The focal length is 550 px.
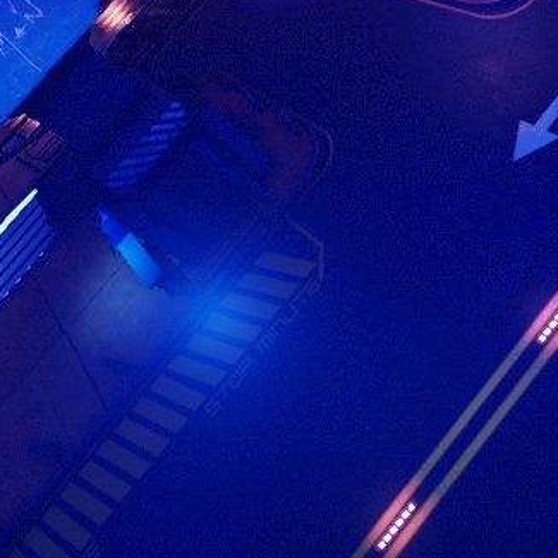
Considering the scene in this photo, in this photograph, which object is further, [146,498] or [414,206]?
[146,498]

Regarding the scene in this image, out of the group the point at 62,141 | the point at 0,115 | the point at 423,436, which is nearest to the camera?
the point at 0,115

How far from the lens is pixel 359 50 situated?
55.0 ft

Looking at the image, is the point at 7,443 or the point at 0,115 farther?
the point at 7,443

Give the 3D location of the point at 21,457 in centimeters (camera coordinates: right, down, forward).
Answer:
(-733, 505, 1764)

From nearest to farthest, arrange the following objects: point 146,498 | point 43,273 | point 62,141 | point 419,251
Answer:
1. point 419,251
2. point 146,498
3. point 43,273
4. point 62,141

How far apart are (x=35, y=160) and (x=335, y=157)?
15.4 meters

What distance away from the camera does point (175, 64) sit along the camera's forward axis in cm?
2232

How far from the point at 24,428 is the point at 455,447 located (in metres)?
13.2

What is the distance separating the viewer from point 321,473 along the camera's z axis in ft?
40.5

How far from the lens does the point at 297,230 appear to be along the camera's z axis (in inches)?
603

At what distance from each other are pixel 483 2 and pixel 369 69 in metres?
3.76

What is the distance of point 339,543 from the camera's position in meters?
11.6

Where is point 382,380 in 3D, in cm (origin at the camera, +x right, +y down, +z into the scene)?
(236, 219, 1231)

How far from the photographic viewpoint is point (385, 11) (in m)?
16.8

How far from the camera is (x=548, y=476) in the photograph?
9.83 metres

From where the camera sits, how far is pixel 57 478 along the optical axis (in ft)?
54.2

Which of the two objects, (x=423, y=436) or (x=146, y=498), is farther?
(x=146, y=498)

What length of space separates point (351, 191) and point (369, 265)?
2.41 metres

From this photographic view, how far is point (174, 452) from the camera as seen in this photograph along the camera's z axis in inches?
583

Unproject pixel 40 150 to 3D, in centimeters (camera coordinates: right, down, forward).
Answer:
(-1027, -580, 2501)

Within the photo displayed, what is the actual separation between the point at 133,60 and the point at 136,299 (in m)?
12.1

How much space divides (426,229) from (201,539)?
885cm
